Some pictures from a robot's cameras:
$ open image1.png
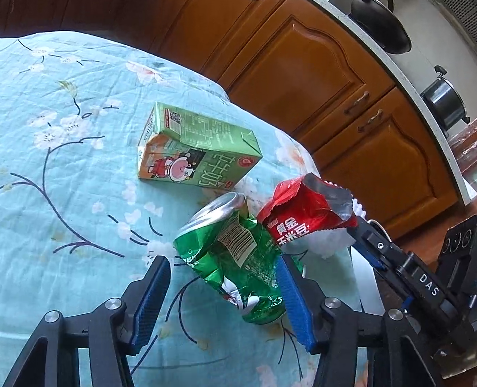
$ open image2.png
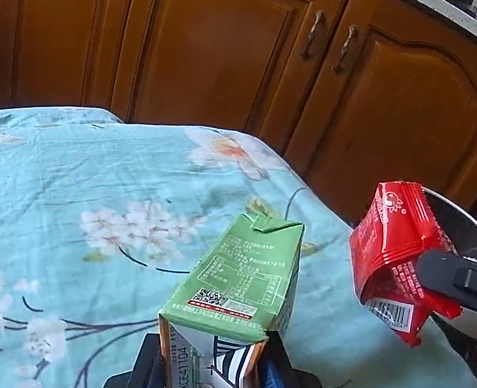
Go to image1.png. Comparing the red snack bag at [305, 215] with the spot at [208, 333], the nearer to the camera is the spot at [208, 333].
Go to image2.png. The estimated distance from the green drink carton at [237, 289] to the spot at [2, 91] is 115 cm.
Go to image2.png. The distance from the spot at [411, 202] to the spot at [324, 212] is 14 cm.
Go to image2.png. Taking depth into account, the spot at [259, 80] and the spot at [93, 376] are 70 cm apart.
